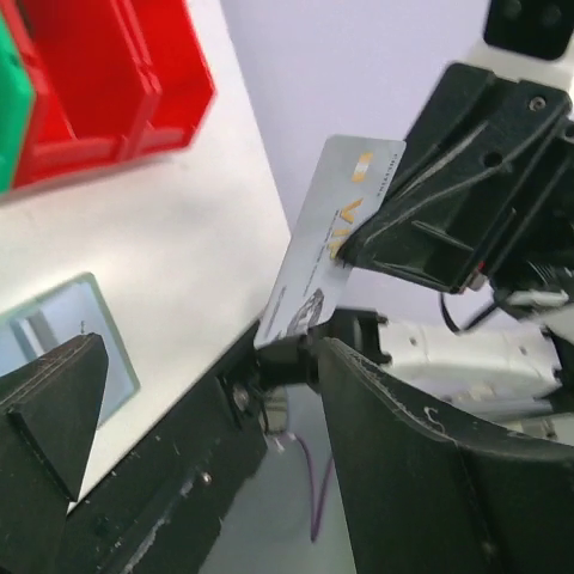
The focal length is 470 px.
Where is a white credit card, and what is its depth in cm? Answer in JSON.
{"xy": [356, 168], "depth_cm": 16.6}
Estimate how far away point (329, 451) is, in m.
0.74
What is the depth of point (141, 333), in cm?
40.1
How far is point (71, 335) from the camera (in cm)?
32.3
